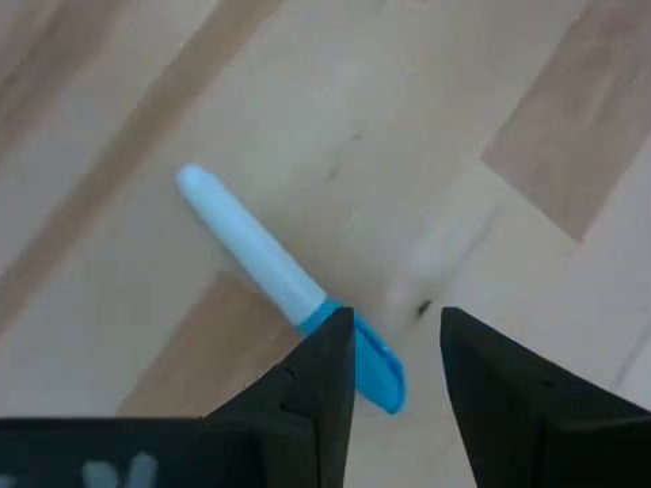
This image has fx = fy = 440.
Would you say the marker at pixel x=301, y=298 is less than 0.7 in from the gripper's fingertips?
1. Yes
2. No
2. No
